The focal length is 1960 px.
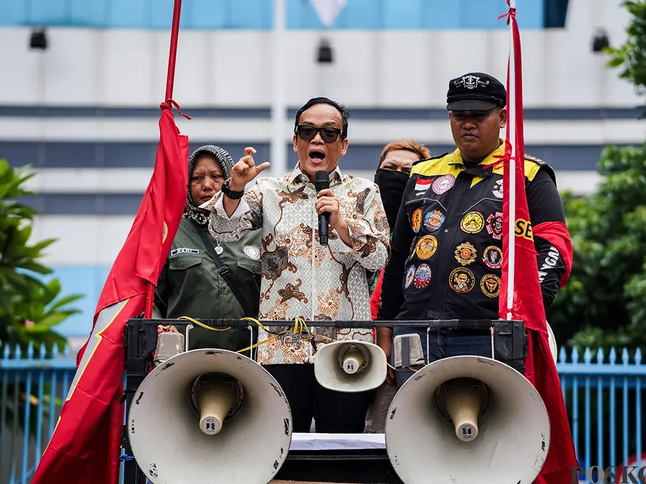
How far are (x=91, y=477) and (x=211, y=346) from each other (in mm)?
1379

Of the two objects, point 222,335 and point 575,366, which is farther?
point 575,366

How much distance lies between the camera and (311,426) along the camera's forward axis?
7809 millimetres

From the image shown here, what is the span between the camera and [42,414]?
52.2 feet

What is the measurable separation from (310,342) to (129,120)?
3309 cm

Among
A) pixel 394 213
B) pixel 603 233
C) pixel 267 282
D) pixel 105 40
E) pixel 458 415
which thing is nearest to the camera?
pixel 458 415

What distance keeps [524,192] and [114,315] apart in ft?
5.37

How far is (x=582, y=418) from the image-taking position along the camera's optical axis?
1974cm

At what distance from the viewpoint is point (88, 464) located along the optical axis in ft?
24.6

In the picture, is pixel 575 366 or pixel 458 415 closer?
pixel 458 415

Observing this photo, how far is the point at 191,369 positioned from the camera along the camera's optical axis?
272 inches

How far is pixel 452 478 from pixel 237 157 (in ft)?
105

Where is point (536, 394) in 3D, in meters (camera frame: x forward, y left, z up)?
(6.62, -0.72, -0.51)

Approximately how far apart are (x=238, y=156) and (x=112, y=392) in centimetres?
3245

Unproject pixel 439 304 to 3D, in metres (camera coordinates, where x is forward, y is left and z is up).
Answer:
(7.54, -0.45, -0.24)

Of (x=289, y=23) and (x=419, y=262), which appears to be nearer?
(x=419, y=262)

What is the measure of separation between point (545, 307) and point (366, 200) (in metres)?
1.02

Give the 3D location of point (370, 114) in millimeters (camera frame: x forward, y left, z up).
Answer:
(40560, -977, 2638)

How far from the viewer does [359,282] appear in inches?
317

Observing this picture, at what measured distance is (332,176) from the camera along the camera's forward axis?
26.8ft

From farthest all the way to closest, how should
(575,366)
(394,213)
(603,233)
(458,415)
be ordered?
1. (603,233)
2. (575,366)
3. (394,213)
4. (458,415)

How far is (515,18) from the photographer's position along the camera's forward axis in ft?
25.7

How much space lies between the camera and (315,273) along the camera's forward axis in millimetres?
7840
